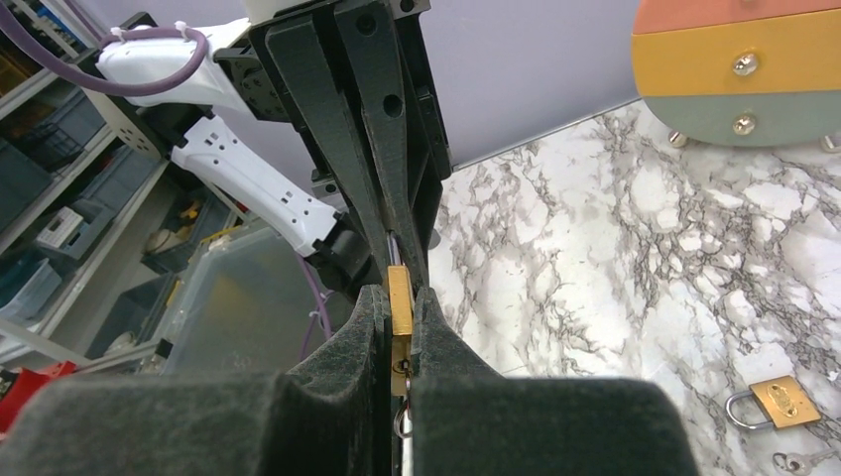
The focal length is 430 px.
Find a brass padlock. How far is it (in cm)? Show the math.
Position in the image: (786, 406)
Opposite edges: (765, 381), (776, 429)
Size in pixels = sqrt((776 - 765)**2 + (429 - 381)**2) = 49 px
True size ~ 3.8 cm
Depth = focal length * true size / size in pixels = 430 * 3.8 / 49 = 33.3 cm
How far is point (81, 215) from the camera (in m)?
1.984
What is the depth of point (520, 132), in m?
0.782
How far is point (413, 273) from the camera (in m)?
0.176
